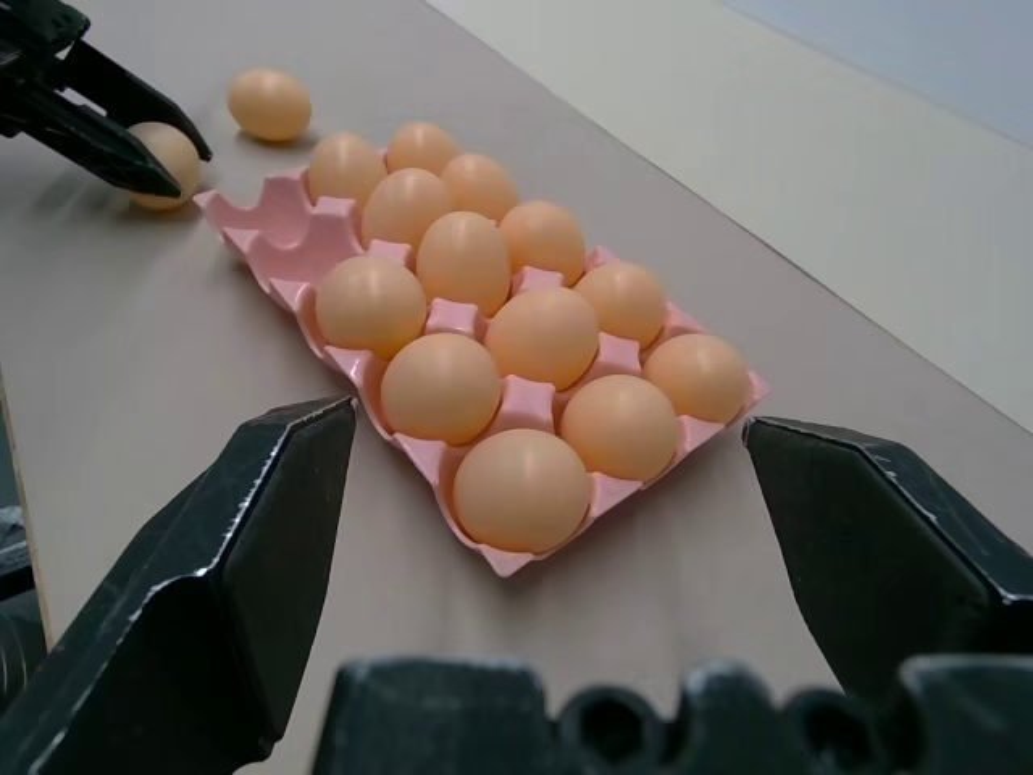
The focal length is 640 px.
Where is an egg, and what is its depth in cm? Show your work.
Location: (522, 488)
Edge pixels: (452, 491), (589, 491)
Apparent size = 589 - 452 = 137 px
Physical size ≈ 4.3 cm
Depth = focal length × physical size / apparent size = 640 × 4.3 / 137 = 20.1 cm
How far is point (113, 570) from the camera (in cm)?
5.7
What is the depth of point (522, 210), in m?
0.277
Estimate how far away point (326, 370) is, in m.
0.278
